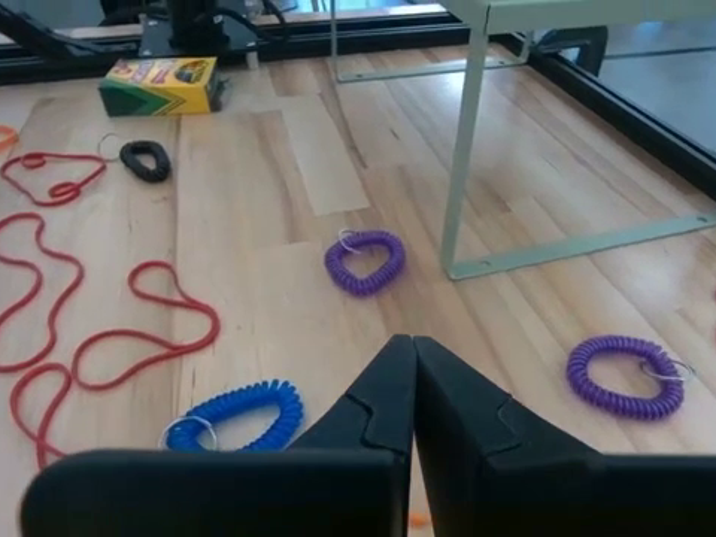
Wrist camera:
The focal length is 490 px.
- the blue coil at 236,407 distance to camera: 223 mm.
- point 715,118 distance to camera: 2296 mm.
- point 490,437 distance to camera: 61 mm.
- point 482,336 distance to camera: 260 mm.
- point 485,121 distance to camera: 450 mm.
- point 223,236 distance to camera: 325 mm.
